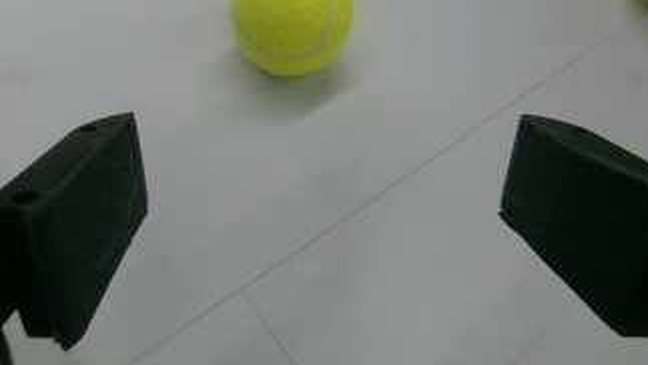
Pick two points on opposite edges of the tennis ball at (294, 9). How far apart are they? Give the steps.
Actual size ≈ 6.0 cm
Edges: (231, 9), (352, 9)
Size in pixels = 352 - 231 = 121 px
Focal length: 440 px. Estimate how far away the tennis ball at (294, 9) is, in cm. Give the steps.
Depth = focal length × actual size / size in pixels = 440 × 6.0 / 121 = 21.8 cm
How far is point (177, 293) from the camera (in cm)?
18.3
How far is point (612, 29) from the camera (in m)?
0.301
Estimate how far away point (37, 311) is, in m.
0.070
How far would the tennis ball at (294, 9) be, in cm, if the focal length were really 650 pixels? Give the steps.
Depth = focal length × actual size / size in pixels = 650 × 6.0 / 121 = 32.2 cm
